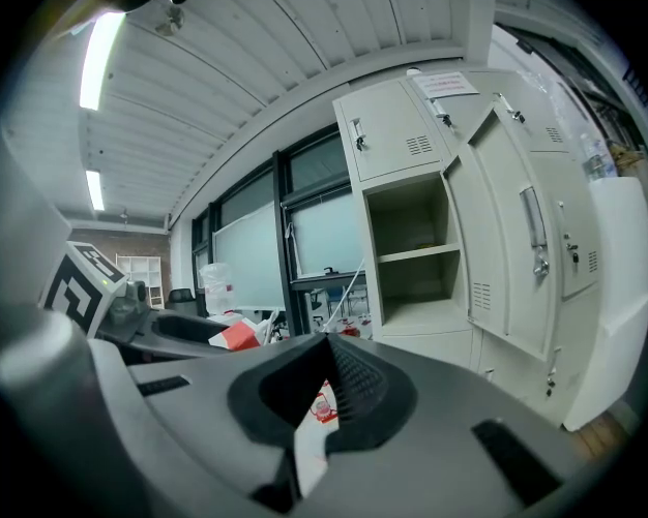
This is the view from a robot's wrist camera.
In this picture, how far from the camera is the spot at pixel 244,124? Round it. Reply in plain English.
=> It's about 146 centimeters away.
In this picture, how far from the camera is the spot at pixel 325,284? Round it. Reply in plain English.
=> It's about 134 centimeters away.
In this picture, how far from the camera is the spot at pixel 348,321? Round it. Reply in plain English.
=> It's about 171 centimeters away.
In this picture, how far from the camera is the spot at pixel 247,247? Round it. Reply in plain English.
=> It's about 195 centimeters away.
